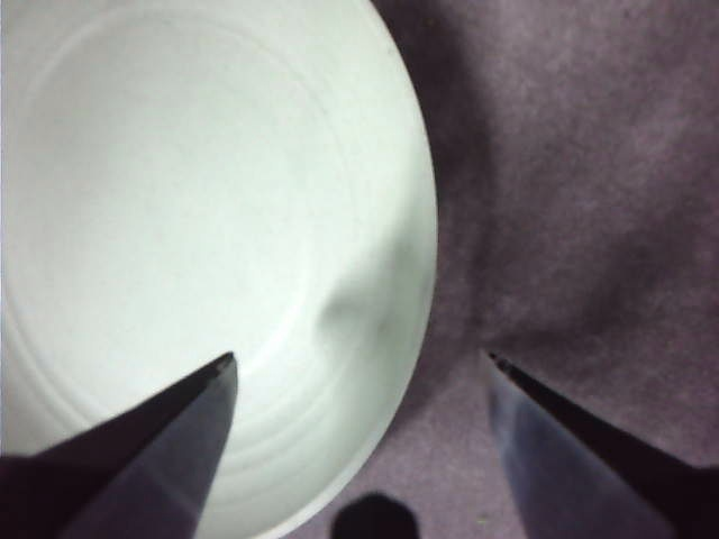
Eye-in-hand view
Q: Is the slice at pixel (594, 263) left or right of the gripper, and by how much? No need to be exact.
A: There isn't a slice in this view.
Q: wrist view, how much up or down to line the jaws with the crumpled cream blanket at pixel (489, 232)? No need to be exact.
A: No crumpled cream blanket in view, so I can't say.
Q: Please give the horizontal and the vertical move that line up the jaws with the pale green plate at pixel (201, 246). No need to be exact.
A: left by 55 mm and up by 19 mm
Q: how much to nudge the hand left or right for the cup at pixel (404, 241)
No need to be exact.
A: I'd need a view that shows the cup, and this one doesn't.
